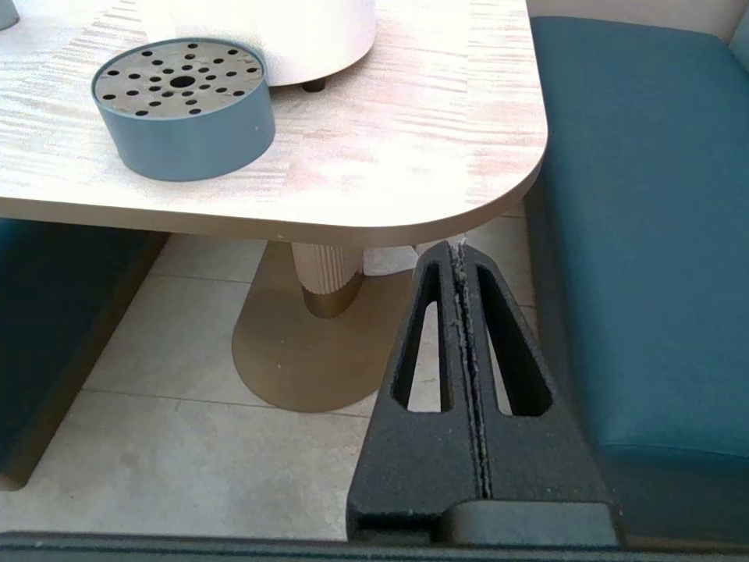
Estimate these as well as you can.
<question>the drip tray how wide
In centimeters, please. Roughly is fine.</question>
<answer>11</answer>
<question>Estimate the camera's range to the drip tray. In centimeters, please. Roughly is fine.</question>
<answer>34</answer>
